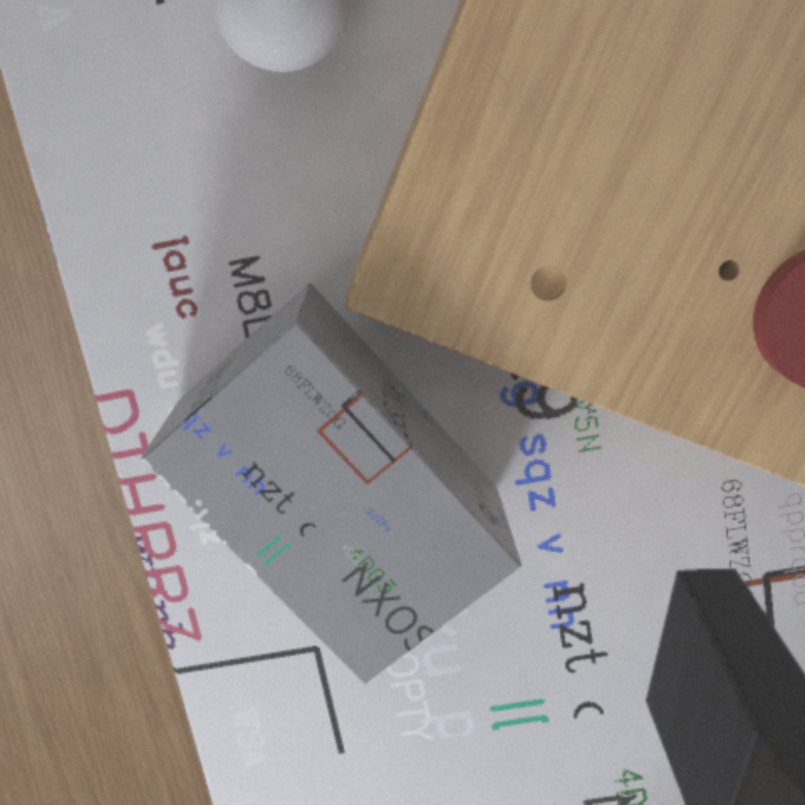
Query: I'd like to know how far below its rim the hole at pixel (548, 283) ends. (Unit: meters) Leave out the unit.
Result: 0.004
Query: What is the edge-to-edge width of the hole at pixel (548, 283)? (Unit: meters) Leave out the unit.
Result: 0.011
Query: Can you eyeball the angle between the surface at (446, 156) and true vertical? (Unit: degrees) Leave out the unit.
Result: 90
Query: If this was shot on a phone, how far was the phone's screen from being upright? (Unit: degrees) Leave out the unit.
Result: 73
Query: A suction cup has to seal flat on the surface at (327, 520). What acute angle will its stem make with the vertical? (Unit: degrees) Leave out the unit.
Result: 0
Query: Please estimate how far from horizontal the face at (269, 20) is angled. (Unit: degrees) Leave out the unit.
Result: 22
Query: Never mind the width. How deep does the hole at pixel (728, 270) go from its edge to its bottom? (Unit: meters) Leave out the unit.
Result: 0.012
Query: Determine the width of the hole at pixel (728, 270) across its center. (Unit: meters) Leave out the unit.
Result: 0.007
